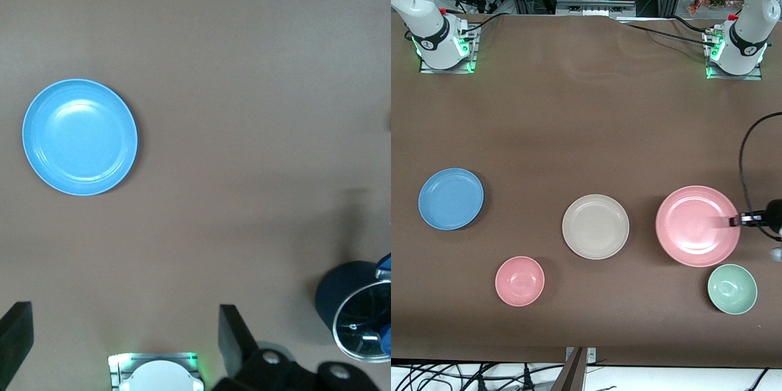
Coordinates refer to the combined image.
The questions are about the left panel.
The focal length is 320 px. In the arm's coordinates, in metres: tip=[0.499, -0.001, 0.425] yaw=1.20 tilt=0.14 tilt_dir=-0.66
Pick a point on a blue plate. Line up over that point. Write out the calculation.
Blue plate: pixel (80, 136)
Where the gripper would land: (150, 170)
Error right in the image ≈ -0.123 m
Error up in the image ≈ 0.063 m
Image right, in the arm's axes = (cos(yaw), sin(yaw)) = (cos(1.20), sin(1.20)) = (0.362, 0.932)
Image up, in the arm's axes = (-sin(yaw), cos(yaw)) = (-0.932, 0.362)
Move = error right * image right + error up * image up = -0.123 * (0.362, 0.932) + 0.063 * (-0.932, 0.362) = (-0.103, -0.092) m
Target = tip + move = (0.499, -0.001) + (-0.103, -0.092) = (0.396, -0.093) m
Distance to move = sqrt((-0.103)^2 + (-0.092)^2) = 0.138 m
Lined up to begin with (within 0.02 m)? 0.138 >= 0.02, so no
